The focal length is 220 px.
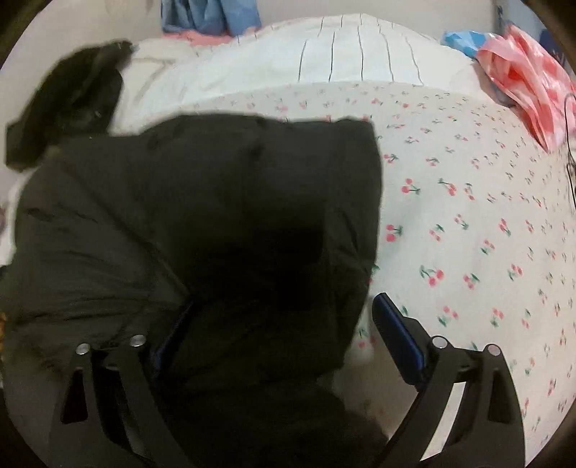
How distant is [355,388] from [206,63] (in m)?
0.687

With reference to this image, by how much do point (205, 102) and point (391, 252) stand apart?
1.394ft

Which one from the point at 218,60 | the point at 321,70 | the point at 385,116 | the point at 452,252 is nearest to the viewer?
the point at 452,252

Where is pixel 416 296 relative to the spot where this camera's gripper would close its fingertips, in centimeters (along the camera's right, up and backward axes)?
(9.5, -0.7, -1.0)

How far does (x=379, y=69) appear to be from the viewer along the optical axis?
11.75 inches

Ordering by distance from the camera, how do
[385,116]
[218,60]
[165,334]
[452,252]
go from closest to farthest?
[165,334] → [452,252] → [385,116] → [218,60]

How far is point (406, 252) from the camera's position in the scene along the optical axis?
0.517 feet

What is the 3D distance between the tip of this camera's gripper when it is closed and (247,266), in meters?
0.031

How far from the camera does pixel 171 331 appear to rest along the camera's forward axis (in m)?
0.081

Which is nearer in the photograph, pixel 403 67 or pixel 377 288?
pixel 377 288

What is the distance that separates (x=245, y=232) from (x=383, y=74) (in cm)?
39.0

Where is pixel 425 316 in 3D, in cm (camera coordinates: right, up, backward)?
(10.1, -5.7, -12.9)

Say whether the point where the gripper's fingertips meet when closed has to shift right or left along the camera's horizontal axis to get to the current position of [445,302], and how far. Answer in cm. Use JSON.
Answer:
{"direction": "right", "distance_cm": 11.9}

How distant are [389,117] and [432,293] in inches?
8.96

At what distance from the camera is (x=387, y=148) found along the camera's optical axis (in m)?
0.209

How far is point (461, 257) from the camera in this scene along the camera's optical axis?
14.1cm

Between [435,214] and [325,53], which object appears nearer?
[435,214]

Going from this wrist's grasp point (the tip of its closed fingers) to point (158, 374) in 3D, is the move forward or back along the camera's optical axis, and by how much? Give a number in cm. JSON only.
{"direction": "back", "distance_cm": 6.8}

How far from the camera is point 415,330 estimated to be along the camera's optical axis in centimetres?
8.1

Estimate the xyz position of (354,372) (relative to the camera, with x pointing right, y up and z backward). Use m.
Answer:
(0.045, -0.088, -0.121)

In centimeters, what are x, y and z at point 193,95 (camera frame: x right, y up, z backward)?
(-19.9, 30.6, -37.9)

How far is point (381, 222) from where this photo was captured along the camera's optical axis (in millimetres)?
178

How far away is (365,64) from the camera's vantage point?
0.307 meters

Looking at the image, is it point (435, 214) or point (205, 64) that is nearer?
point (435, 214)

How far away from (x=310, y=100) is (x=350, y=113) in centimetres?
7.6

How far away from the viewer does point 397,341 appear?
3.36 inches

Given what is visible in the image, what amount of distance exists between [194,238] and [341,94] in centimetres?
31.4
